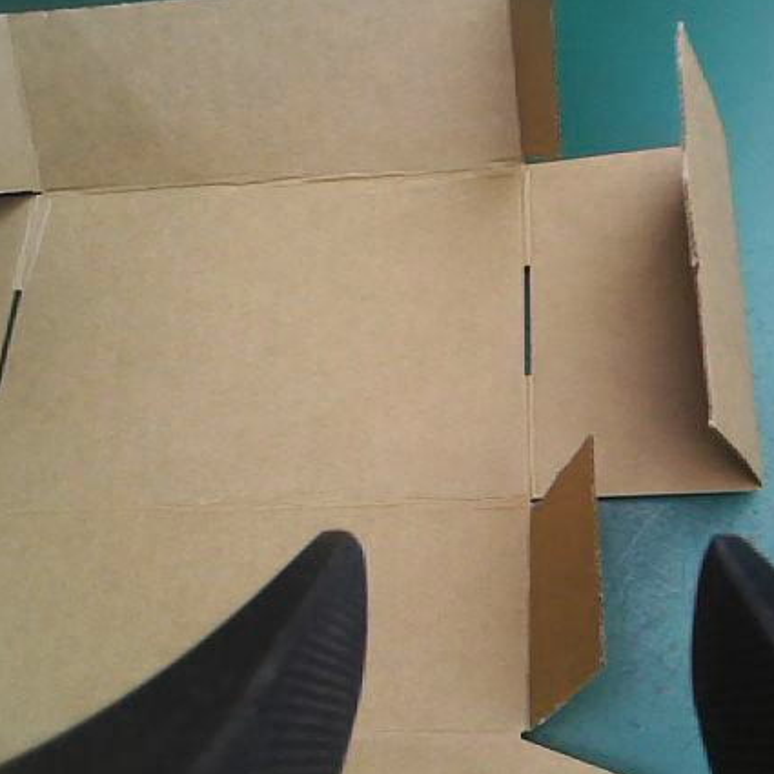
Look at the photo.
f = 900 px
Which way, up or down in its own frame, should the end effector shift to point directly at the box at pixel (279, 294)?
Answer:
down
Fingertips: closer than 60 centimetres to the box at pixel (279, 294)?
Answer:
yes
